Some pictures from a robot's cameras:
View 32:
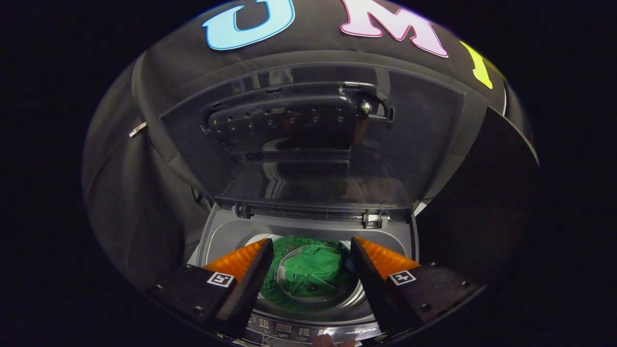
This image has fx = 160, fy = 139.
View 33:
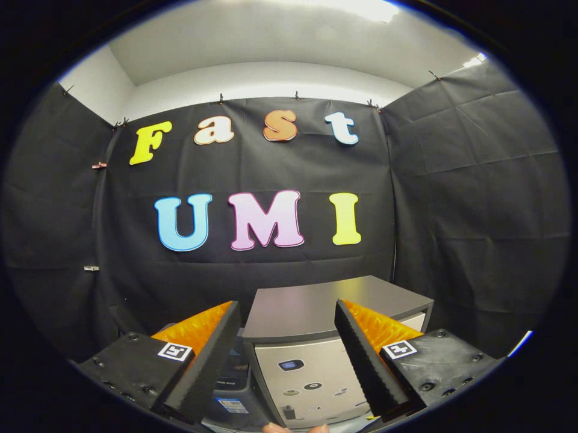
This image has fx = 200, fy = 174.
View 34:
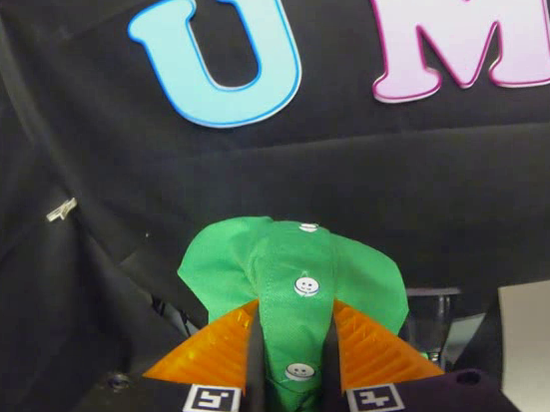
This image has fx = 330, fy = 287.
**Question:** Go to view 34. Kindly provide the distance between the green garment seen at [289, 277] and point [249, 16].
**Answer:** 50.4 cm

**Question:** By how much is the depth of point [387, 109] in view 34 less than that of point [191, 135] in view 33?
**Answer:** 45.5 cm

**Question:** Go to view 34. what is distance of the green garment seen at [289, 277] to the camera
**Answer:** 12.6 cm

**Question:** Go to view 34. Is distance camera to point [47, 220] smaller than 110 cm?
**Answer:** Yes

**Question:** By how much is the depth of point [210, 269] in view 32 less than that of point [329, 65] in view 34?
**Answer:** 40.7 cm

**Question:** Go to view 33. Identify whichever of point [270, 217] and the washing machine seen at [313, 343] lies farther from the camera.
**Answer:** Point [270, 217]

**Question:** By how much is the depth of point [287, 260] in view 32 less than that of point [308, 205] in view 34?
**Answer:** 45.8 cm

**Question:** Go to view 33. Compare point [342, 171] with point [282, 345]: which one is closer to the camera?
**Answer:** Point [282, 345]

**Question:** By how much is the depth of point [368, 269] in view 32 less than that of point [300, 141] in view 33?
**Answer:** 95.0 cm

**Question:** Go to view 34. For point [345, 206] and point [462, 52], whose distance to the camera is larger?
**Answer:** Point [345, 206]

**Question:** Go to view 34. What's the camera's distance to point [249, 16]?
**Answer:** 44.8 cm

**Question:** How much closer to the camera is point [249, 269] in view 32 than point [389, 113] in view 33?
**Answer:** 92.7 cm

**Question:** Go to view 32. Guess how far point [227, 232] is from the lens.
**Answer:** 25.7 cm

